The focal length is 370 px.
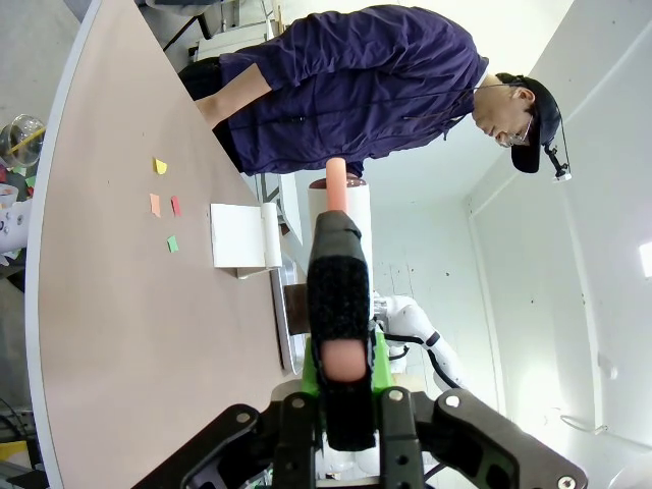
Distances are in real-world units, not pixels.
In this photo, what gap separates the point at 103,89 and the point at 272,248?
362 millimetres

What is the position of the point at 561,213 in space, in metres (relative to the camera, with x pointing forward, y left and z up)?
(2.279, -1.642, 0.362)

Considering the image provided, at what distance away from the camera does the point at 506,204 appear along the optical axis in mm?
3038

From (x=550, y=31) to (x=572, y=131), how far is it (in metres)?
0.73

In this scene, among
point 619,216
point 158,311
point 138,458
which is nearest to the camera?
point 138,458

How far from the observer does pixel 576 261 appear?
2.17 metres

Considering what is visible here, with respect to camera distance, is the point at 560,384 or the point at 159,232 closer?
the point at 159,232

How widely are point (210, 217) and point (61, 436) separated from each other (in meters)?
0.42

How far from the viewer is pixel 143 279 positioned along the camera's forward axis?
0.32m

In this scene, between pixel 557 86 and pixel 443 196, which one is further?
pixel 443 196

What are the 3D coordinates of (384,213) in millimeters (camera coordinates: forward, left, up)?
(4091, -581, 570)

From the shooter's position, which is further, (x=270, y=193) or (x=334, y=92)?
(x=270, y=193)

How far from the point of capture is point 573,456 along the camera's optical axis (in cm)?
212.6

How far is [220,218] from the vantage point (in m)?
0.56

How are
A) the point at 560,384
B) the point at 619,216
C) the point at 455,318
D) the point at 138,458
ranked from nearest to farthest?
the point at 138,458 → the point at 619,216 → the point at 560,384 → the point at 455,318

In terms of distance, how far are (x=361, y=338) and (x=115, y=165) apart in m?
0.30

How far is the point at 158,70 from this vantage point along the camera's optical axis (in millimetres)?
379

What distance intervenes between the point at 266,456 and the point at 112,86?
13.57 inches

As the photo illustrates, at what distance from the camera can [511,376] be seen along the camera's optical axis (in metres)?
3.21

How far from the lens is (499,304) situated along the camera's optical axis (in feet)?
11.21

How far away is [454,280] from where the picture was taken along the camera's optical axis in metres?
3.84

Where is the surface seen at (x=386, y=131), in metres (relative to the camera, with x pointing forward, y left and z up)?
(0.822, -0.126, 0.311)

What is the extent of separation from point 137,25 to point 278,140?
0.52m
